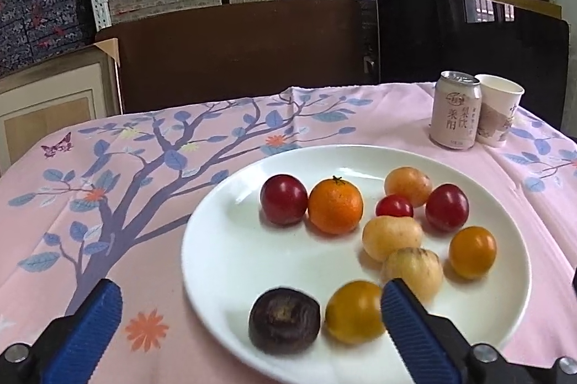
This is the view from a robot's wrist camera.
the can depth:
13.8 in
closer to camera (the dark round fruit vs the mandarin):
the dark round fruit
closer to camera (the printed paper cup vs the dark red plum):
the dark red plum
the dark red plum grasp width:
1.5 in
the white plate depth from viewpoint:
9.4 in
